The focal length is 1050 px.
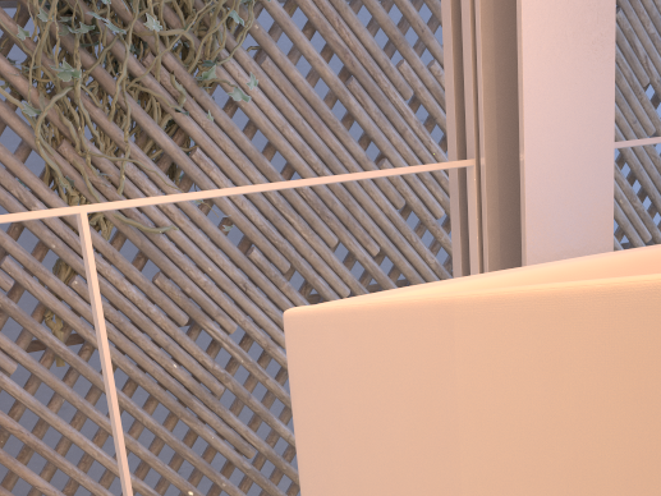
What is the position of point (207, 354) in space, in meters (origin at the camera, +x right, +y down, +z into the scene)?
(-0.33, 0.27, 3.06)

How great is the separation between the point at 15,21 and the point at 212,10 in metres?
0.53

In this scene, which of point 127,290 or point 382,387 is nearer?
point 382,387

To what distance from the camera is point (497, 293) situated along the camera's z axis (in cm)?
81

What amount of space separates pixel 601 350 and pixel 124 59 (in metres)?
2.35

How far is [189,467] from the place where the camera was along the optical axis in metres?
4.49

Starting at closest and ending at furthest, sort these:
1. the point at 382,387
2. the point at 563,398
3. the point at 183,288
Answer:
the point at 563,398, the point at 382,387, the point at 183,288

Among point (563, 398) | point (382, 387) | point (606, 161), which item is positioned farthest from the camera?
point (606, 161)

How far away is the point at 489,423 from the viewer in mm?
817

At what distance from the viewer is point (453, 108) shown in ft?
5.51

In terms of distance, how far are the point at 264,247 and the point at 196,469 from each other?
0.63 meters

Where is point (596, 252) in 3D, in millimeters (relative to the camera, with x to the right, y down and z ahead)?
(360, 16, 1618)

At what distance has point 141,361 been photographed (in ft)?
9.63

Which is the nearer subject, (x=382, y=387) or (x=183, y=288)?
(x=382, y=387)

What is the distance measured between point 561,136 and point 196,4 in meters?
1.73

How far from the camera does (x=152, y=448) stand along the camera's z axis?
299 centimetres

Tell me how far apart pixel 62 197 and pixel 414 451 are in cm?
212

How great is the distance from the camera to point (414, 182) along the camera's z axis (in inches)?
139

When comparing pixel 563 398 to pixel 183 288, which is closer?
pixel 563 398

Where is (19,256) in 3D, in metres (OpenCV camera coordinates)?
(-0.76, 0.00, 2.76)

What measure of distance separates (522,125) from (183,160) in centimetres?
163

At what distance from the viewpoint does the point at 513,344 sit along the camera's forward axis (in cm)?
79

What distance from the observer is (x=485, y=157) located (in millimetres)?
1629
